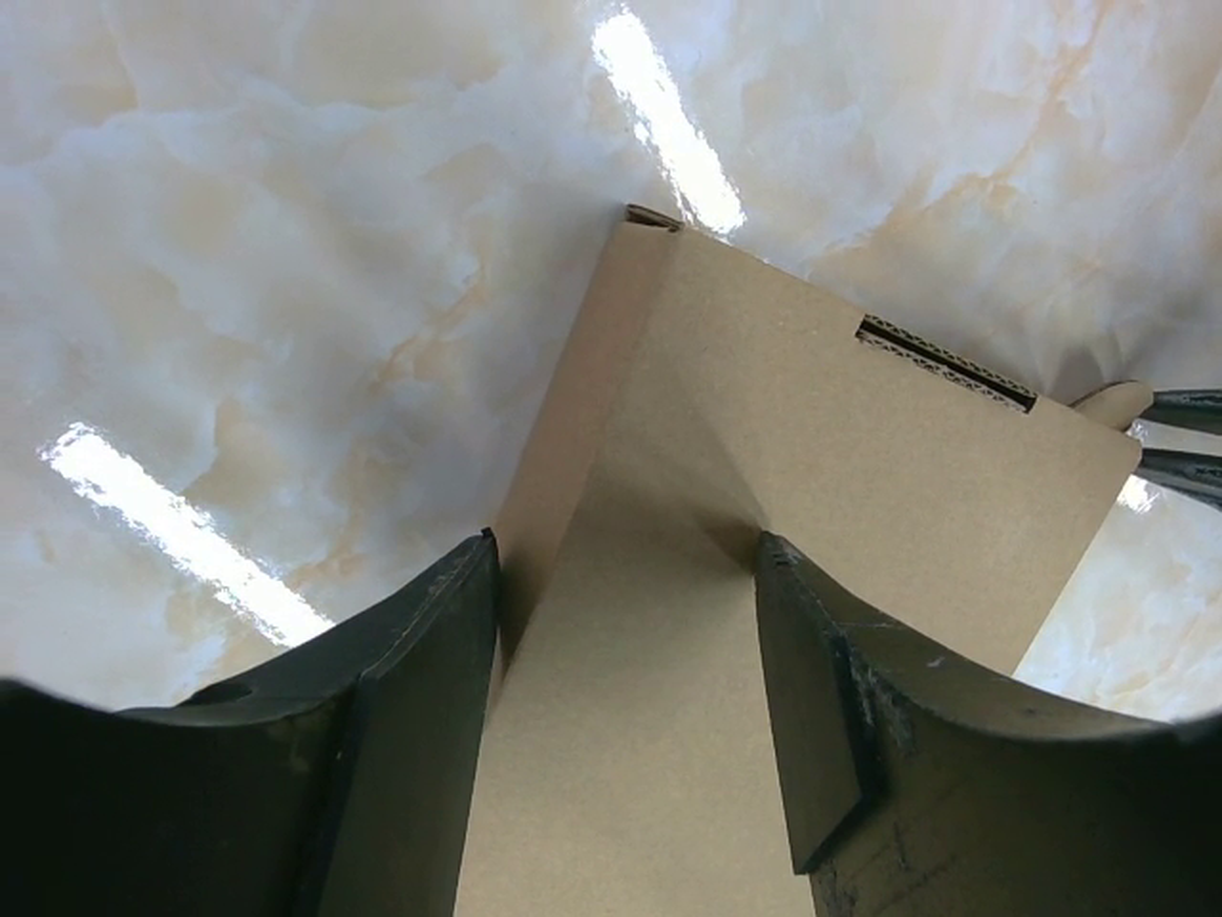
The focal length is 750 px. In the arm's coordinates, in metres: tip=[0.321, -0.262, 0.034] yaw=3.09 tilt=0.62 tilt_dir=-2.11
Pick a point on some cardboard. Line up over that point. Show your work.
Cardboard: at (728, 402)
Spot straight below the gripper: (625, 555)
Offset right in the image ≈ 0.016 m
Offset up in the image ≈ 0.032 m
Image right, in the arm's axes = (cos(yaw), sin(yaw)) = (cos(3.09), sin(3.09)) = (-0.999, 0.052)
Image up, in the arm's axes = (-sin(yaw), cos(yaw)) = (-0.052, -0.999)
Move = offset right × image right + offset up × image up = 0.016 × (-0.999, 0.052) + 0.032 × (-0.052, -0.999) = (-0.018, -0.031) m
Goal = tip + move = (0.321, -0.262) + (-0.018, -0.031) = (0.303, -0.293) m
Length of the move = √((-0.018)² + (-0.031)²) = 0.036 m
Lined up to begin with (within 0.02 m)? 0.036 ≥ 0.02, so no
